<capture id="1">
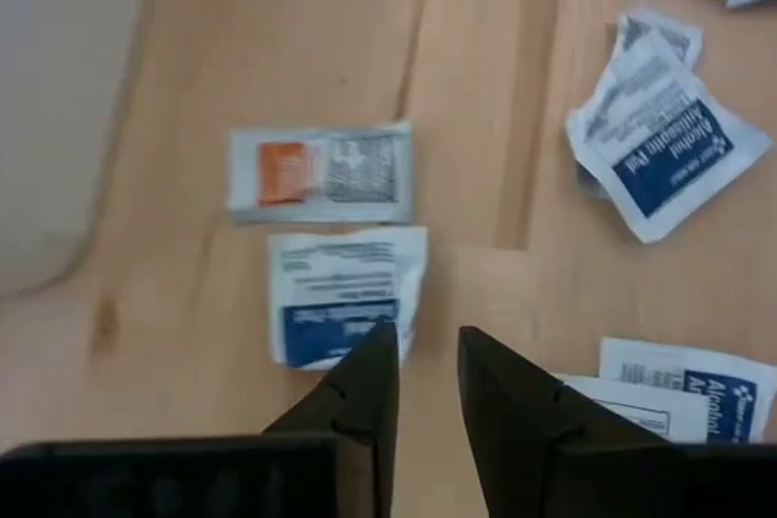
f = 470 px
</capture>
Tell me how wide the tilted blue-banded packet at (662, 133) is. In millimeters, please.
50
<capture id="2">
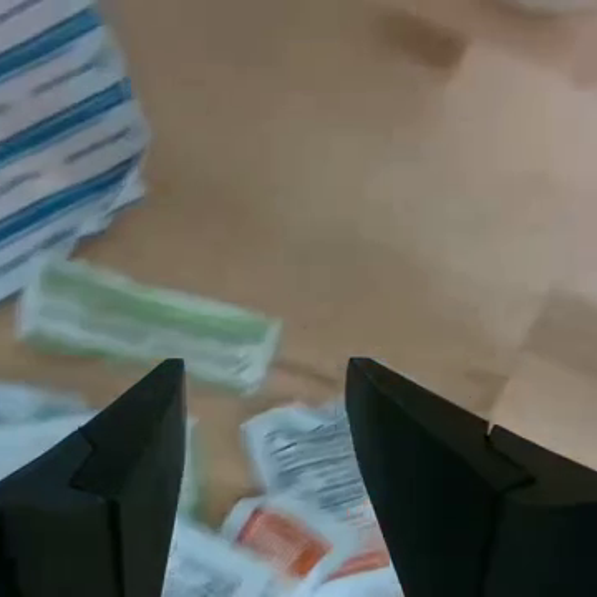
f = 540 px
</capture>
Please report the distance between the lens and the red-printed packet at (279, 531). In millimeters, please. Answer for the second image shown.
143
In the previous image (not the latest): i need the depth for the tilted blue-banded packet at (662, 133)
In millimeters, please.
145
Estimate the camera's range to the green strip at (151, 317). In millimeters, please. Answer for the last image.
134
